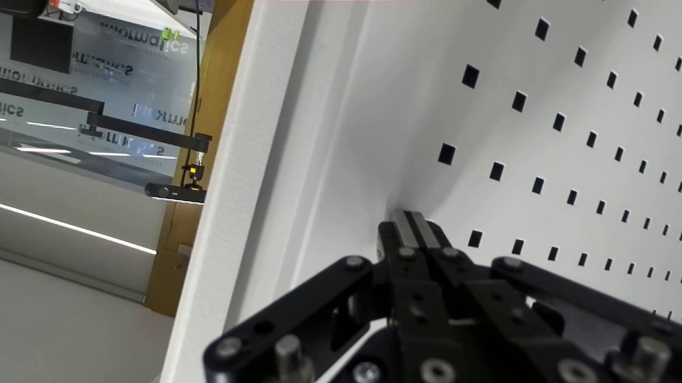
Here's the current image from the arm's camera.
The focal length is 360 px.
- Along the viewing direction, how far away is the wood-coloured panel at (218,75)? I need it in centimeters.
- The camera is 283.4 cm from the wood-coloured panel at (218,75).
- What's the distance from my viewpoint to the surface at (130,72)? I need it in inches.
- I'd say 125.8 in.
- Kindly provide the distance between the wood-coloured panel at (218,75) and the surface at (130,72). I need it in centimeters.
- Somewhere around 96.7 cm.
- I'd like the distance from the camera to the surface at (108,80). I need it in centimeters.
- Roughly 320.1 cm.
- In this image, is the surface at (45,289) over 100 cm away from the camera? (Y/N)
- Y
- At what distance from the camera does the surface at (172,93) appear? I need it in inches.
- Around 126.2 in.
